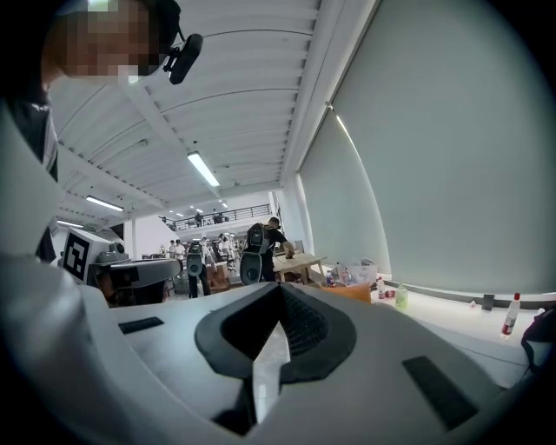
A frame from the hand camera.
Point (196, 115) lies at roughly 4.4 ft from the camera.
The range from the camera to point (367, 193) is 3.8 ft.
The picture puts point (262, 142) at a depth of 7.4 ft.
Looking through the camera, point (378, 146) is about 2.9 ft away.
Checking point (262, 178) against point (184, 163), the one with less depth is point (184, 163).
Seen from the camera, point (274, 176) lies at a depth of 12.1 ft.
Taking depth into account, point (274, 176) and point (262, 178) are 1.1 ft apart.
